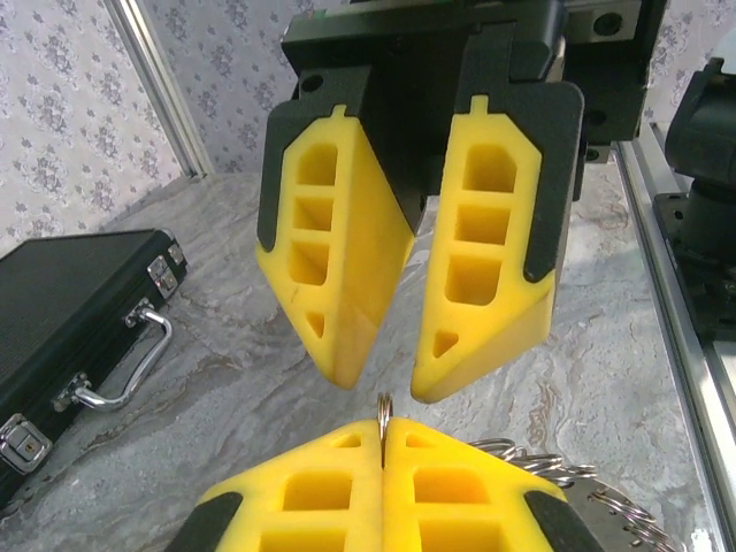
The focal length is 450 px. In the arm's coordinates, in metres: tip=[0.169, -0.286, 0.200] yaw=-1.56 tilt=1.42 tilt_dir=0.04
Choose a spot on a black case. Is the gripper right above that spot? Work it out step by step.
Black case: pixel (70, 290)
Spot straight below the gripper: below the image
Offset right in the image ≈ -0.310 m
Offset up in the image ≈ 0.274 m
Image right, in the arm's axes = (cos(yaw), sin(yaw)) = (cos(-1.56), sin(-1.56)) = (0.011, -1.000)
Image up, in the arm's axes = (-sin(yaw), cos(yaw)) = (1.000, 0.011)
Move = offset right × image right + offset up × image up = -0.310 × (0.011, -1.000) + 0.274 × (1.000, 0.011) = (0.271, 0.313) m
Target = tip + move = (0.169, -0.286) + (0.271, 0.313) = (0.440, 0.027) m
Distance to move = √(0.271² + 0.313²) = 0.414 m
Lined up (within 0.02 m)? 0.414 ≥ 0.02, so no
